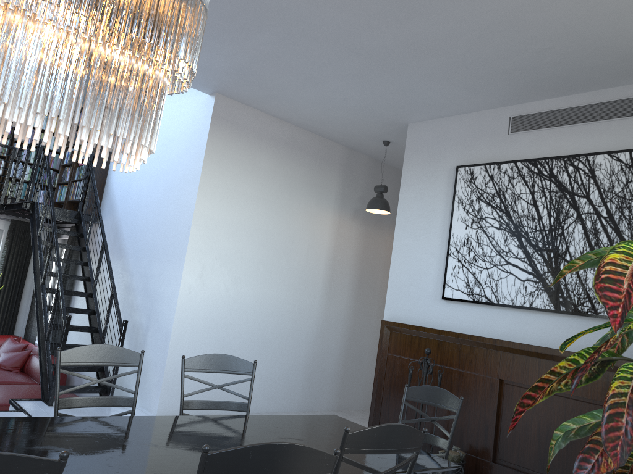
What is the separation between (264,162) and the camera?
244 inches

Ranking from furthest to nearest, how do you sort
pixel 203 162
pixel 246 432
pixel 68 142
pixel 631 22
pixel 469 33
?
pixel 68 142, pixel 203 162, pixel 469 33, pixel 631 22, pixel 246 432

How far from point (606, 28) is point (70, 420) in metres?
3.75

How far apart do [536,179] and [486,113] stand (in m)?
0.89

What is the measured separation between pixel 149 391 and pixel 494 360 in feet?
10.9

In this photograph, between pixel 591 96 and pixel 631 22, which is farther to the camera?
pixel 591 96

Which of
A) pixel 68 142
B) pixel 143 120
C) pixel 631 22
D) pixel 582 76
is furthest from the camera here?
pixel 68 142

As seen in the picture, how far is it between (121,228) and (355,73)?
3.74 metres

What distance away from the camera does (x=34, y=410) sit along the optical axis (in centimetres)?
485

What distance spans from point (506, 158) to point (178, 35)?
3488 millimetres

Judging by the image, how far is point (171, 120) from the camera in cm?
645

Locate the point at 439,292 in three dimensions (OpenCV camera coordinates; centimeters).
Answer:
(115, 72, 512)

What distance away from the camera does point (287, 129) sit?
6422 mm

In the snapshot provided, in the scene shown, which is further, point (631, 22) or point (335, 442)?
point (631, 22)

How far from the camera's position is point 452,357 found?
4.84m

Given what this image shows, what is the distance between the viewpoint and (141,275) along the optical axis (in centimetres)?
616

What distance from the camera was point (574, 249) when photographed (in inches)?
168

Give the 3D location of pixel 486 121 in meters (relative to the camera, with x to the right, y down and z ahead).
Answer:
(1.59, -0.88, 5.14)

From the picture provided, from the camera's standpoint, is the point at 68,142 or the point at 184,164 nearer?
the point at 184,164

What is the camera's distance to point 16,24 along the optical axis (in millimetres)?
1673

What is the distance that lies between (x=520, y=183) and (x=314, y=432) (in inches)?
120

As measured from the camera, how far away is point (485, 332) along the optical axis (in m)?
4.70

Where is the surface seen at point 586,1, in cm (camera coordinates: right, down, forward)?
(162, -128, 329)
